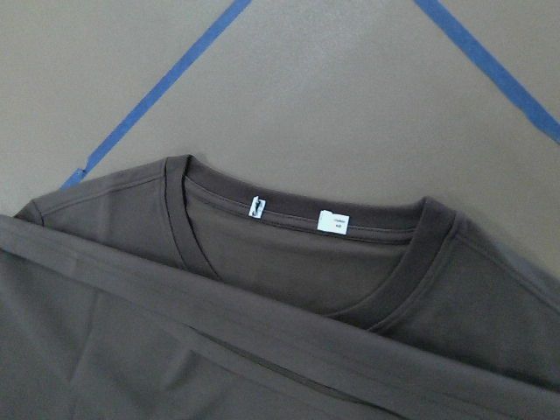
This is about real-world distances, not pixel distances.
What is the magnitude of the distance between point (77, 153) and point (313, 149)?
0.649 feet

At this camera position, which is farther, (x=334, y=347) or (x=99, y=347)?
(x=99, y=347)

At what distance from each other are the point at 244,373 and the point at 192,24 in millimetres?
253

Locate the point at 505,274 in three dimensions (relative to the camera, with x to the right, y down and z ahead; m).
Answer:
(0.131, 0.038, 0.235)

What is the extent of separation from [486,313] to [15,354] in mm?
365

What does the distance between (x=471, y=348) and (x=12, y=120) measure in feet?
1.314

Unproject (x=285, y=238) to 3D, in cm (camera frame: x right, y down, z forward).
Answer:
(0.3, 2.0, 27.4)

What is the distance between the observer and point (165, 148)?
30.6cm

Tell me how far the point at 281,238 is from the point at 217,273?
0.056 metres

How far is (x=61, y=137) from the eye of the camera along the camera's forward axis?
0.336 m

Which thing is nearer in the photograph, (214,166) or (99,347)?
(214,166)

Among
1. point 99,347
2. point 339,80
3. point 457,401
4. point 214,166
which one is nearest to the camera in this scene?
point 457,401

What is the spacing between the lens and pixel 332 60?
0.878ft

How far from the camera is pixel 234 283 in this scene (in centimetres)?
28.8

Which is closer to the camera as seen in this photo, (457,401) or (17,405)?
(457,401)

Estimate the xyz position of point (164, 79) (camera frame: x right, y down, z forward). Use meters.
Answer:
(-0.088, -0.098, 0.307)

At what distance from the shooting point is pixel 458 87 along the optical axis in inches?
9.57

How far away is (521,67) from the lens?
0.233 meters

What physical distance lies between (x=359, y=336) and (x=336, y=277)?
1.54 inches

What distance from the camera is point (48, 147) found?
1.118 feet

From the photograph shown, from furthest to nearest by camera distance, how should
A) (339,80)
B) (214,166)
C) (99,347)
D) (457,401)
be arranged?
(99,347)
(214,166)
(339,80)
(457,401)

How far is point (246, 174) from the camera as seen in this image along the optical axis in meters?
0.286

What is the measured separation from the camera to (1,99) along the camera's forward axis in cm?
35.8
